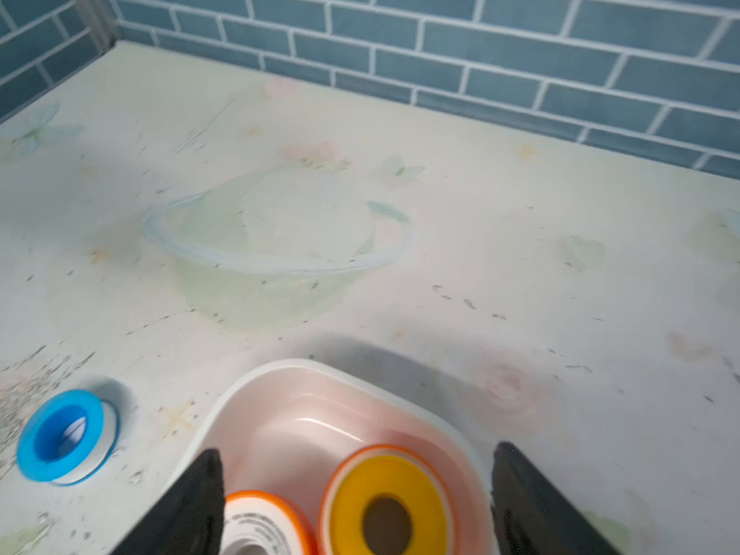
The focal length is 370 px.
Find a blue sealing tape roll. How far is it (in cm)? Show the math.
Position in the image: (67, 441)
Edge pixels: (29, 419), (105, 460)
Size in pixels = sqrt((105 - 29)^2 + (460 - 419)^2) = 86 px
Physical size ≈ 6.1 cm
Distance = focal length * physical size / size in pixels = 370 * 6.1 / 86 = 26.2 cm
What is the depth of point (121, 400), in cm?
28.6
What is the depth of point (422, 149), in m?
0.45
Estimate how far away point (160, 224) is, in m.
0.39
